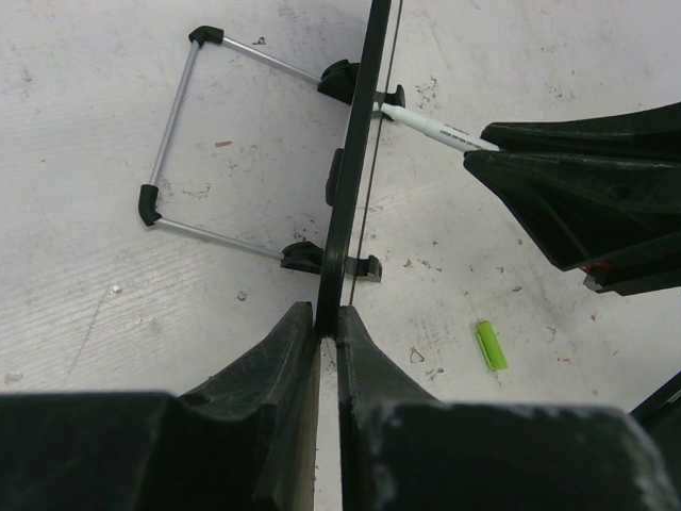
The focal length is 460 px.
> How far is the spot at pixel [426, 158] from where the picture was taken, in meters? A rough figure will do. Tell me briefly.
The depth of the spot at pixel [426, 158] is 0.40 m.
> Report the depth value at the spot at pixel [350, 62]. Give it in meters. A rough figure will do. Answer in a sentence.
Relative to the camera, the spot at pixel [350, 62] sits at a depth of 0.38 m.
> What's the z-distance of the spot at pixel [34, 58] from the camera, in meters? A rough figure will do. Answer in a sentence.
Seen from the camera, the spot at pixel [34, 58] lies at a depth of 0.29 m.
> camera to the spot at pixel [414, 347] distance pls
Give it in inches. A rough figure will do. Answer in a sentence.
The estimated depth of the spot at pixel [414, 347] from the camera is 14 in.
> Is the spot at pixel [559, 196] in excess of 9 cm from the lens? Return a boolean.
true
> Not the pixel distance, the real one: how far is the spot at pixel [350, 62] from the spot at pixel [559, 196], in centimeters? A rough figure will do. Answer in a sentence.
The straight-line distance between the spot at pixel [350, 62] and the spot at pixel [559, 196] is 23 cm.
